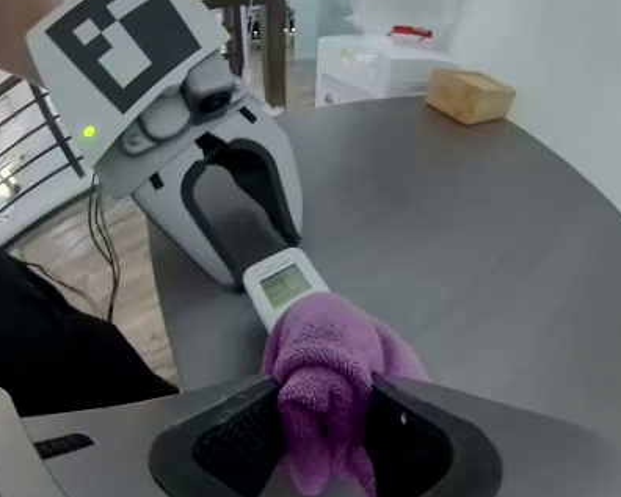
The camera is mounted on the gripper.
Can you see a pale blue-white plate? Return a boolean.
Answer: False
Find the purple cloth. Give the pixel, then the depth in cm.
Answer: column 323, row 370, 9 cm
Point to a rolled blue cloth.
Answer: I don't see a rolled blue cloth.
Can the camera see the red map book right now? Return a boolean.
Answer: False
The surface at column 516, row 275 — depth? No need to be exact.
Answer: 19 cm.
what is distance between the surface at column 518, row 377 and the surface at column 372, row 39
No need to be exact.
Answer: 71 cm.
